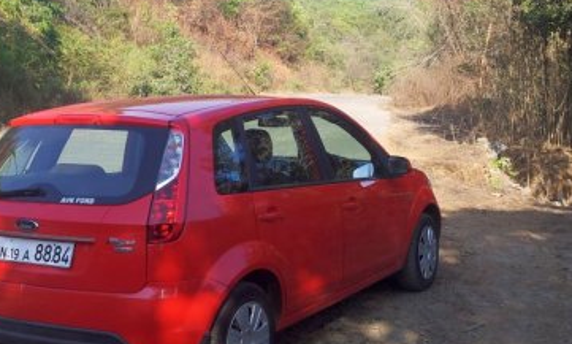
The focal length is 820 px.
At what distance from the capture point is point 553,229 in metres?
8.91

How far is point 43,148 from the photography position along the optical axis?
14.6 feet

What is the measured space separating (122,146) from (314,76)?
37599 mm

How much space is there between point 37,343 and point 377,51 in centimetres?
4283

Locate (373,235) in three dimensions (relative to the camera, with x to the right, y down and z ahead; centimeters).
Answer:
(58, 42, 548)

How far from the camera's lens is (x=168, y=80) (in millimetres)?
22181

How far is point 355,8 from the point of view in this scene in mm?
59565

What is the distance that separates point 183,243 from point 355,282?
1.79 m

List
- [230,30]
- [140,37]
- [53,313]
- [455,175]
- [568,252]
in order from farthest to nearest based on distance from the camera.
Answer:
[230,30]
[140,37]
[455,175]
[568,252]
[53,313]

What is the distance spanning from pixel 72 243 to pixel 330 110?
84.7 inches

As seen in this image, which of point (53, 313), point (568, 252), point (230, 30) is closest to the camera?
point (53, 313)

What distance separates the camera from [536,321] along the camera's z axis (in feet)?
18.4

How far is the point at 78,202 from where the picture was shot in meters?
4.03

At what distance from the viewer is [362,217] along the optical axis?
5329 millimetres

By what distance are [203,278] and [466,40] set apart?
48.1ft

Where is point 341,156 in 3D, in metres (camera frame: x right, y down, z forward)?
(0.38, -0.11, 5.57)

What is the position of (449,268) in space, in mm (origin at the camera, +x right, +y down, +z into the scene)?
(1411, 834, 7048)

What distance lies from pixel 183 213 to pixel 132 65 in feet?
66.6

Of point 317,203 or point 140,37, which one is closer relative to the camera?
point 317,203

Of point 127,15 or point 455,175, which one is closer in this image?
point 455,175

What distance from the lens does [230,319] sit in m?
4.11

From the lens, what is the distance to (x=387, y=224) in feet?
18.6
